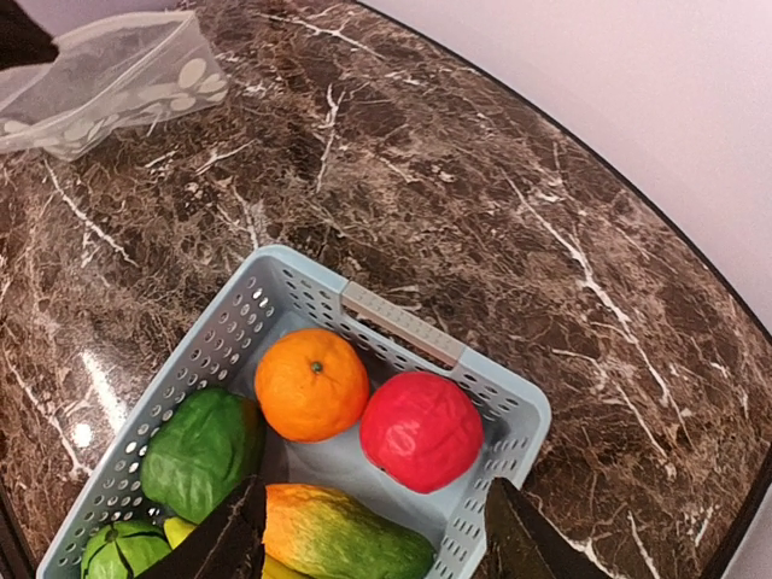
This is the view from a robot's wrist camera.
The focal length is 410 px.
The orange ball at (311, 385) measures 6.9 cm across.
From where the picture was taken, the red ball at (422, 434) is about 21.6 cm away.
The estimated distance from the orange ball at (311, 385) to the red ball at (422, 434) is 7.0 cm.
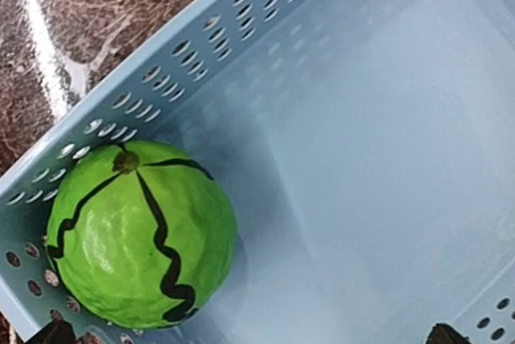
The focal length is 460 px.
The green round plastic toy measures 7.2 cm across.
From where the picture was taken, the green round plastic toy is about 15.1 cm away.
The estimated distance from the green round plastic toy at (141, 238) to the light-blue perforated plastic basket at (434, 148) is 16.0 cm.
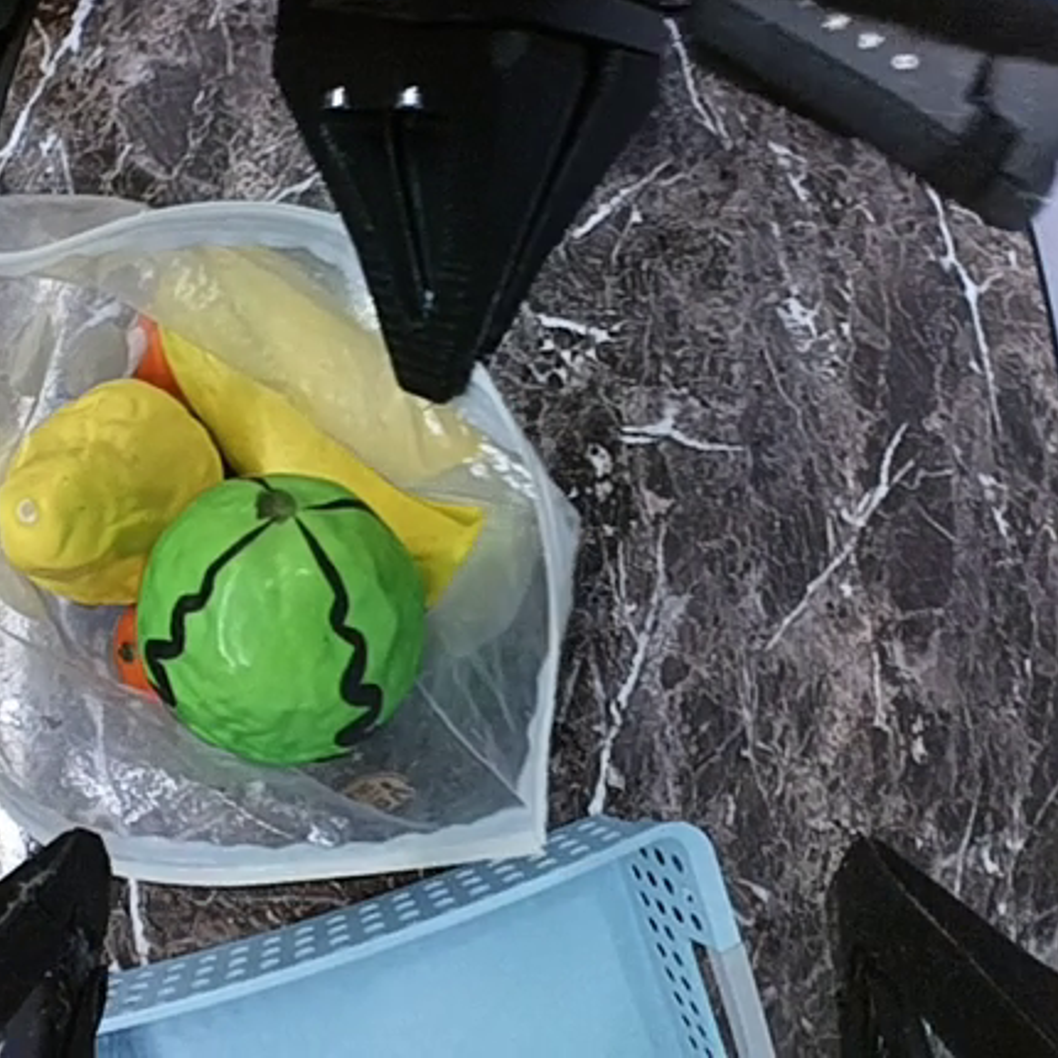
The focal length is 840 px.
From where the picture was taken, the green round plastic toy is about 19.2 cm away.
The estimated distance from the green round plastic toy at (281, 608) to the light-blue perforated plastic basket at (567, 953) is 27.4 cm.
